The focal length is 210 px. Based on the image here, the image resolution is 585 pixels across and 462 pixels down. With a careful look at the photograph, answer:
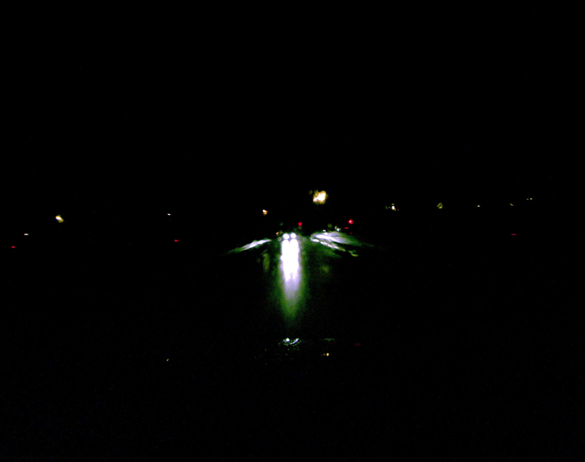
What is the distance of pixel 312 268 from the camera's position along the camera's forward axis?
9.11 metres

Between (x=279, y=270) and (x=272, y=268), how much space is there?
1.58ft

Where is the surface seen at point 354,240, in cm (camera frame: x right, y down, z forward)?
(364, 45, 1230)

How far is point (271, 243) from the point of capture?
29704mm

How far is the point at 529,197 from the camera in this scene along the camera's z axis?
80.5 feet

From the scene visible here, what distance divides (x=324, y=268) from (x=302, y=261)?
2.28m

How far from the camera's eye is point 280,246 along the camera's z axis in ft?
75.3

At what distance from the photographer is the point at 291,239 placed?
38.2 m

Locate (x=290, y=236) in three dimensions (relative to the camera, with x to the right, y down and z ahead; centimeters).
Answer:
(-57, 61, 3812)

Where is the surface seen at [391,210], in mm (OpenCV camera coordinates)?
(28694, -6744, 60515)

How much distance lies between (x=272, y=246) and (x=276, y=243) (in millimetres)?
6428

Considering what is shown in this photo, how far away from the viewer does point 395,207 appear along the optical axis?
201 ft

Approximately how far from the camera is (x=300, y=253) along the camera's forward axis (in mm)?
15158

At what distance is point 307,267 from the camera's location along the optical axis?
9357 millimetres

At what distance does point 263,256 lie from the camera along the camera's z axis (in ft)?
46.6
